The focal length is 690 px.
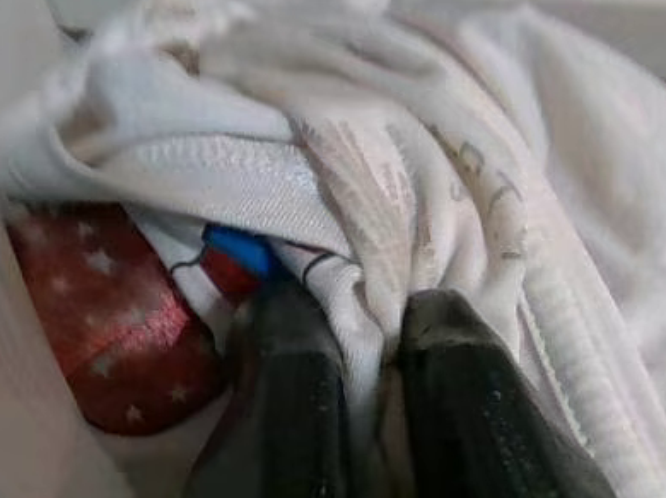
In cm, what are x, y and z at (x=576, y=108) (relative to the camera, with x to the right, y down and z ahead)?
(5.0, -2.9, 14.5)

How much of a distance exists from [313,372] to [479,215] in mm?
48

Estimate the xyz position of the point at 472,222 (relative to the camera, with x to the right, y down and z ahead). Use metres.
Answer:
(0.021, -0.004, 0.107)

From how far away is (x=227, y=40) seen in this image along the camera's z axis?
0.465 ft

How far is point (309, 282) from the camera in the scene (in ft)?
0.284

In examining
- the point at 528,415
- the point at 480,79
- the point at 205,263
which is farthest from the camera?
the point at 480,79

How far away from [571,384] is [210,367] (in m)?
0.051

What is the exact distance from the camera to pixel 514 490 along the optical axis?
0.060m

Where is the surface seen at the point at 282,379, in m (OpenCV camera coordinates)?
(-0.005, 0.013, 0.070)

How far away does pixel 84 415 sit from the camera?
0.098 metres

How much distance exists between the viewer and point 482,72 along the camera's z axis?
0.143 meters

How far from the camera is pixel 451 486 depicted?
63mm

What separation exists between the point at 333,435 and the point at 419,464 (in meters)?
0.011

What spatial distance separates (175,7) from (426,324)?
0.098 metres

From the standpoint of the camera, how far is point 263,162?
0.314ft

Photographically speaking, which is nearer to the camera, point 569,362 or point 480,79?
point 569,362

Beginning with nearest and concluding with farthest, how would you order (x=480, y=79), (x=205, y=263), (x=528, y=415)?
(x=528, y=415) → (x=205, y=263) → (x=480, y=79)

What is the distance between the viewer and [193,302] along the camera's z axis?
0.322 ft

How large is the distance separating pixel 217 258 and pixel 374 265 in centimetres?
2.3

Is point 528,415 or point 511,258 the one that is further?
point 511,258

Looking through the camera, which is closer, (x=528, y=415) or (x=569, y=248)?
(x=528, y=415)

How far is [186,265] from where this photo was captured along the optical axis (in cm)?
9.8
